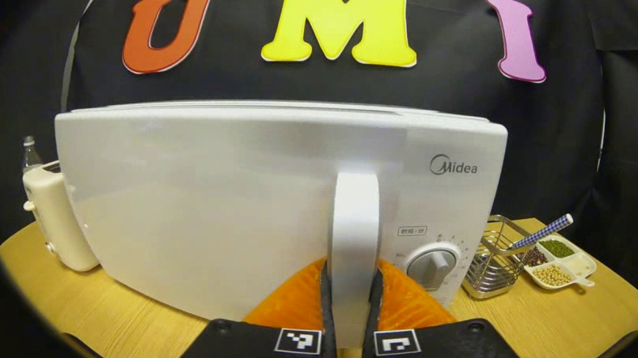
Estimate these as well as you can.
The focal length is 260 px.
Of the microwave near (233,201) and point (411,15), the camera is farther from point (411,15).
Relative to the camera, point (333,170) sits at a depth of 134 mm.
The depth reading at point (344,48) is 481 mm.
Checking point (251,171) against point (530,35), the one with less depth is point (251,171).
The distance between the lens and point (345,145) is 130 mm.
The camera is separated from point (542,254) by 281 mm.
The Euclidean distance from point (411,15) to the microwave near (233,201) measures 595 mm.
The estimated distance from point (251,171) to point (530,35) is 768 mm.
